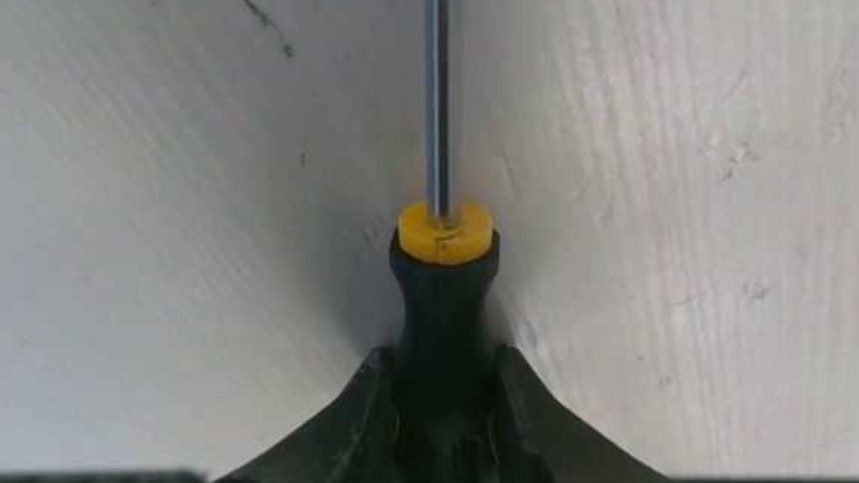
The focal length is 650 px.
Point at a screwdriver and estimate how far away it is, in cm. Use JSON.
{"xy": [443, 250], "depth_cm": 11.7}
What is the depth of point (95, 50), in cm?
10.4
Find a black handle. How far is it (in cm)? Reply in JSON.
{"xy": [443, 365], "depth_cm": 12.8}
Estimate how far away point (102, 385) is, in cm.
15.4
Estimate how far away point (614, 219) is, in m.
0.126
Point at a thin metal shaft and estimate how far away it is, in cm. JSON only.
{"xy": [443, 112], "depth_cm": 10.8}
